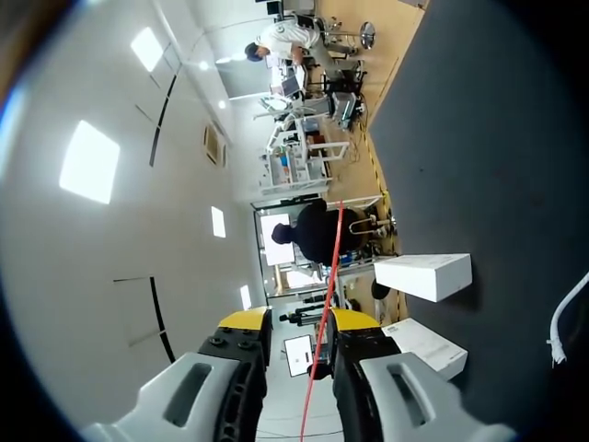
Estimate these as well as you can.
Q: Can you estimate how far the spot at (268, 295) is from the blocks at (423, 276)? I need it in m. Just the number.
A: 6.20
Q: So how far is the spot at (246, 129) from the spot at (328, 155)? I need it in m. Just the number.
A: 2.50
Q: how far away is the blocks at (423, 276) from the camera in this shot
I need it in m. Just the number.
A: 0.29
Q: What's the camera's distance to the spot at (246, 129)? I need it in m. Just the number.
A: 4.95
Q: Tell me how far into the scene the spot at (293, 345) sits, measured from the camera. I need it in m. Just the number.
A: 2.20
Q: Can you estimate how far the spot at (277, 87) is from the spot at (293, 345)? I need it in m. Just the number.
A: 6.07
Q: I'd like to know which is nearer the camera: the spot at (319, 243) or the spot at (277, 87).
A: spot at (319, 243)
